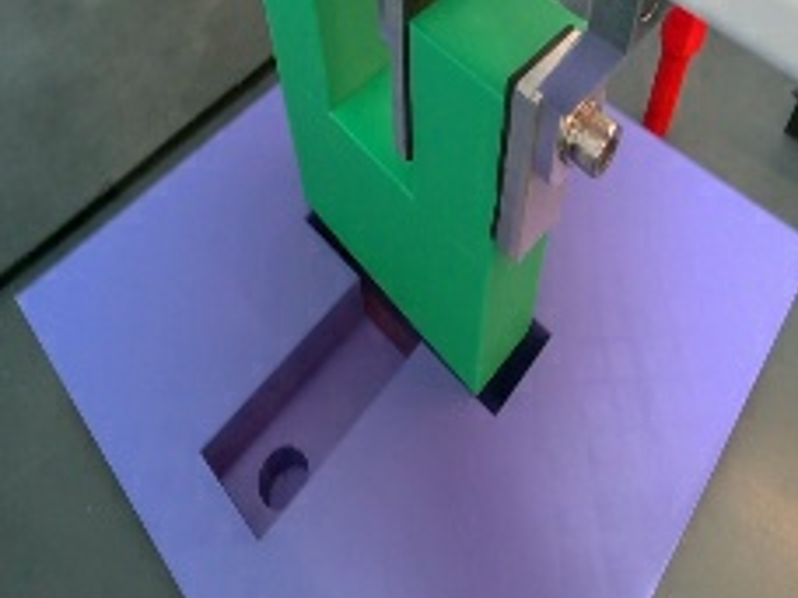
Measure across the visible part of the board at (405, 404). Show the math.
True span: about 24.3 cm
Edge pixels: (77, 246), (676, 534)
Span in the image = sqrt((676 - 77)^2 + (534 - 246)^2) = 665 px
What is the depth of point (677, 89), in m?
0.31
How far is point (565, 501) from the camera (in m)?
0.18
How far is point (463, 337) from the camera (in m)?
0.18
